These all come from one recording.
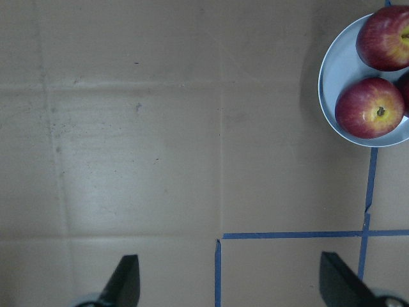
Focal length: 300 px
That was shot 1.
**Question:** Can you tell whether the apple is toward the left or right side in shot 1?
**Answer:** right

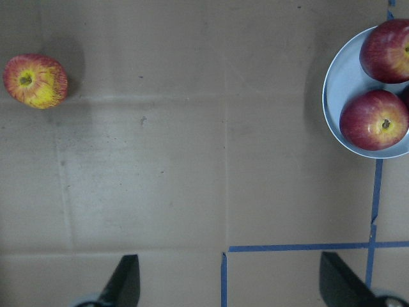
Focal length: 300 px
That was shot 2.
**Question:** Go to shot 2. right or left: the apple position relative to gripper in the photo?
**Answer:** left

